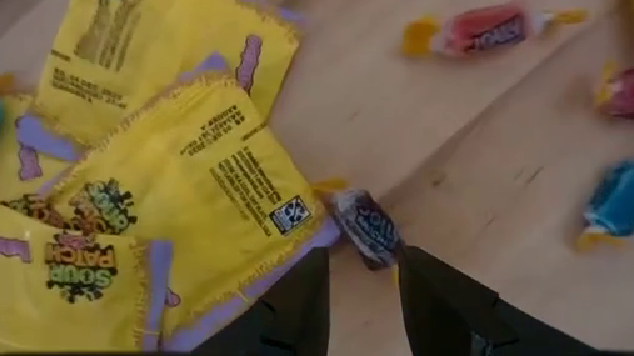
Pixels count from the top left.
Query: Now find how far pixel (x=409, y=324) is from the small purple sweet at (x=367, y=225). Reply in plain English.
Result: Approximately 4.7cm.
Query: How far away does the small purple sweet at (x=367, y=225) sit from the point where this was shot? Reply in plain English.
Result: Maybe 13.6cm.
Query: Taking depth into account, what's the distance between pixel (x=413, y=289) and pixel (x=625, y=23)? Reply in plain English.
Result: Roughly 13.9cm.
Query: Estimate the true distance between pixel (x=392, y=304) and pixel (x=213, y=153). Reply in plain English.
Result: Around 8.5cm, point to point.
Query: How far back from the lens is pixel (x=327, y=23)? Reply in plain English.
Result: 15.1cm.
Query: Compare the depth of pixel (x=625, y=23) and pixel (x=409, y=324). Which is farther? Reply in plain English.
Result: Pixel (x=625, y=23) is the more distant one.
